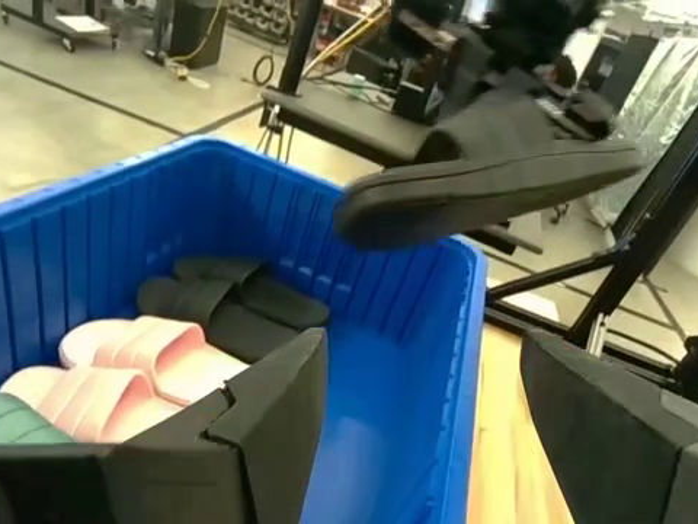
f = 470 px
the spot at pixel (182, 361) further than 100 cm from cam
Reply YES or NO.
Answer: NO
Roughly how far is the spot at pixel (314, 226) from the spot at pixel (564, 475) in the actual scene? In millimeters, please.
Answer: 626 mm
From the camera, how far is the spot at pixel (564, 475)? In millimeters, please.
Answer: 83 mm
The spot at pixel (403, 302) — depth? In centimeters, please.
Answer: 67.5 cm
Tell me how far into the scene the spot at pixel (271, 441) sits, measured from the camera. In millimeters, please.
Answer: 69 mm
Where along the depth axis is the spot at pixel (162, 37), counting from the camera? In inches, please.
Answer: 141.0 in
